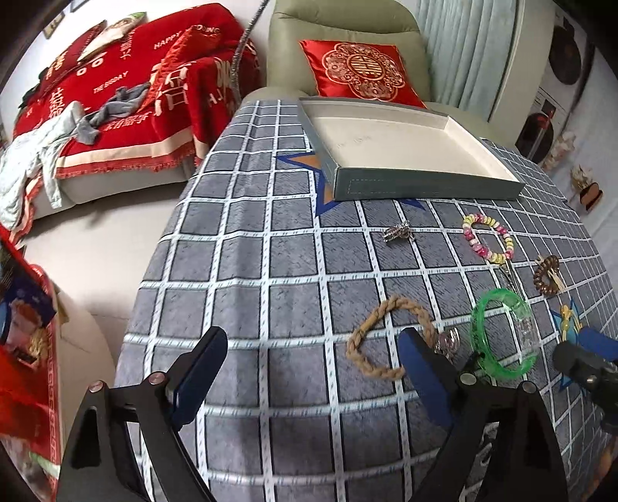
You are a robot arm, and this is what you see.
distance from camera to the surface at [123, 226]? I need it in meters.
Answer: The camera is 0.890 m from the surface at [123, 226].
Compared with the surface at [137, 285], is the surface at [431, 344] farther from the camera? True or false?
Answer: False
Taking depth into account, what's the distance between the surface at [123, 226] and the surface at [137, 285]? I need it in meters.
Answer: Looks like 0.393 m.
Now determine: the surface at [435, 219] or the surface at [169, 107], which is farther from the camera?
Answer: The surface at [169, 107] is the farther one.
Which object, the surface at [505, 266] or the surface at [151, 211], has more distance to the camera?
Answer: I think the surface at [151, 211].
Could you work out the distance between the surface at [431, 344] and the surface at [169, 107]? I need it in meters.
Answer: About 0.858 m apart.
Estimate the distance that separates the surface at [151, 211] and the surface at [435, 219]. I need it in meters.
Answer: They're about 1.177 m apart.
